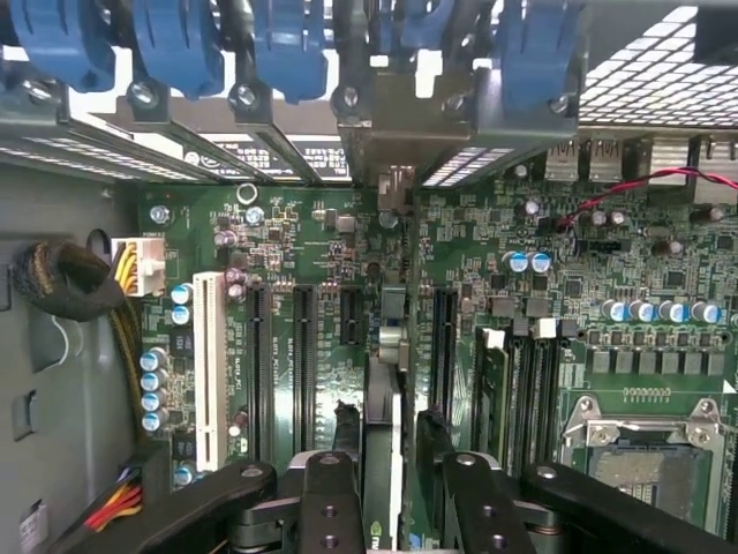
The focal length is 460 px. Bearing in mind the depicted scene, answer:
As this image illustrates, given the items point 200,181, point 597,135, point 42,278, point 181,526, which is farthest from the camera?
point 200,181

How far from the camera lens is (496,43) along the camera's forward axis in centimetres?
7.9

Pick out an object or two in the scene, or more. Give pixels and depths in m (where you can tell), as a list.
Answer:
- CPU socket [646,463]: 0.207 m
- gpu [386,387]
- silvery metal bracket [386,156]

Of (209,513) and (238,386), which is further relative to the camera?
(238,386)

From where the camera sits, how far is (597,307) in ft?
0.663

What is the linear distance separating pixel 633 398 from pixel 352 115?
0.626 ft

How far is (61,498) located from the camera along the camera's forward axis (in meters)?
0.164

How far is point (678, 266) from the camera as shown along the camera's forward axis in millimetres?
201

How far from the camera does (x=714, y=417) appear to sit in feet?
0.680

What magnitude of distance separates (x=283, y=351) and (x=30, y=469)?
0.318 ft

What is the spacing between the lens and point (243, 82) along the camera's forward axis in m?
0.086

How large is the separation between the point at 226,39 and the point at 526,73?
5.3 cm

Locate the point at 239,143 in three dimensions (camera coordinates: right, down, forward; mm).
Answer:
(-33, -36, 116)

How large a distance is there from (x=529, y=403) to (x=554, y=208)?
87 mm

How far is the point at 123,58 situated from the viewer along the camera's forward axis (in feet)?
0.276

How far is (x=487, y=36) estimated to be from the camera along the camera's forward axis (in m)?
0.080

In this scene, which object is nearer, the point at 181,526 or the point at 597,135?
the point at 181,526

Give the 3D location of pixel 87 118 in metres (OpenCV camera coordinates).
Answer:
(-0.058, -0.034, 0.093)
